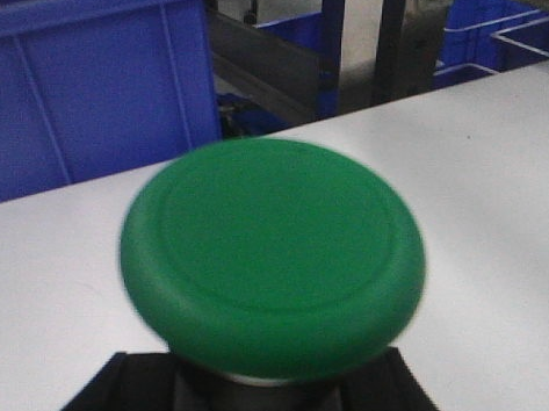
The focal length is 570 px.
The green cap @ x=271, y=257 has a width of 4cm.
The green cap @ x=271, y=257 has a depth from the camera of 8cm.
